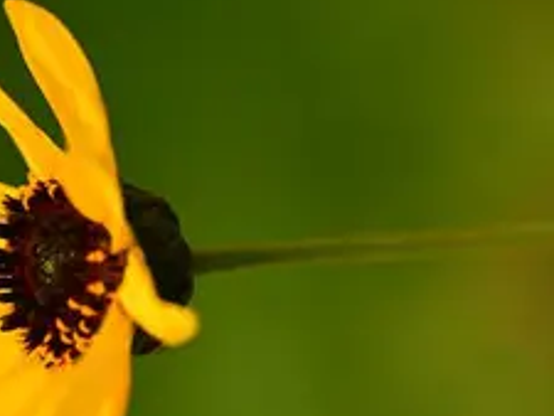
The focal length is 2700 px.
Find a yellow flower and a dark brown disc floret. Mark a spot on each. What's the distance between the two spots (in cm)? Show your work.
Yellow flower: at (8, 306), depth ≈ 21.7 cm
Dark brown disc floret: at (50, 272), depth ≈ 20.8 cm
Offset across the image ≈ 0.4 cm
Depth offset = 21.7 − 20.8 = 0.9 cm
Distance = √(offset across the image² + depth offset²) = √(0.4² + 0.9²) = 1.0 cm
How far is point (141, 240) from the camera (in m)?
0.192
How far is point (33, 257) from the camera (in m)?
0.212
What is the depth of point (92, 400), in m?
0.191
